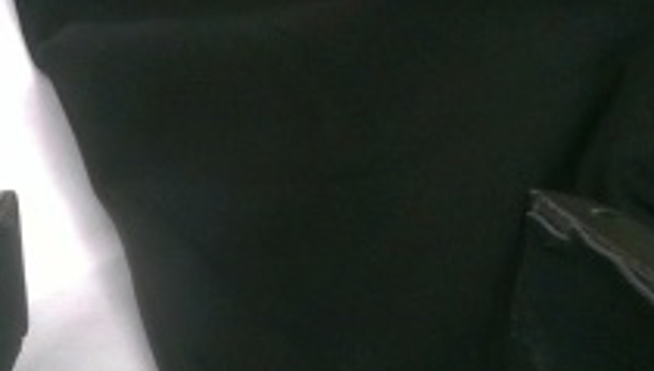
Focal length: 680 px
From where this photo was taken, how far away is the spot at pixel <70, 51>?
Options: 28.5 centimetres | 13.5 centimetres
13.5 centimetres
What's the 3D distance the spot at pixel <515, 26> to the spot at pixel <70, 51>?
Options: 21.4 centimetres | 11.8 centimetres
11.8 centimetres
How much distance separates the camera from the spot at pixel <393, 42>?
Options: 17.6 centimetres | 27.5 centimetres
17.6 centimetres
